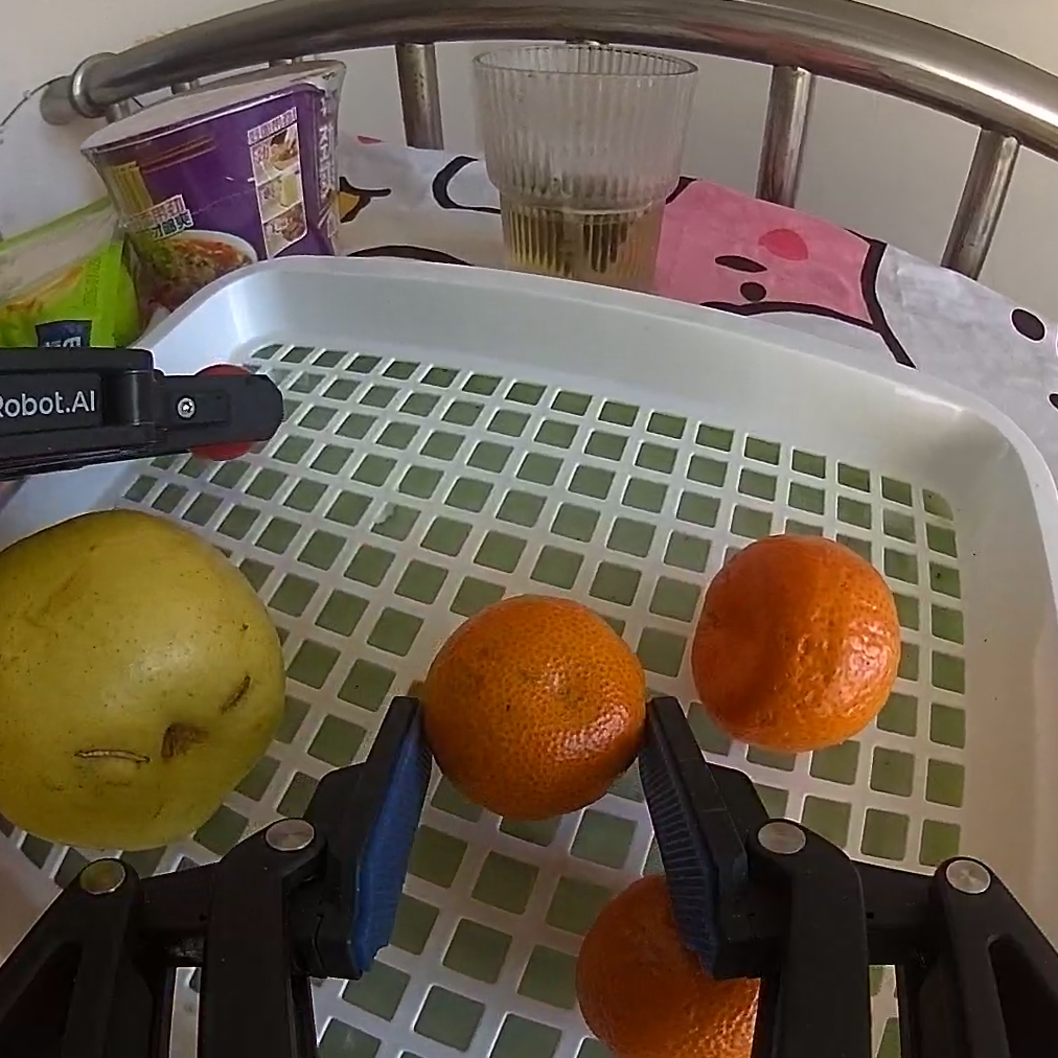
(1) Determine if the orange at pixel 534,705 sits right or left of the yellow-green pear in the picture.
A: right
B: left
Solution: A
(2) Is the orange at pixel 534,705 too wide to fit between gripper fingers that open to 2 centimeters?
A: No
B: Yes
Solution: B
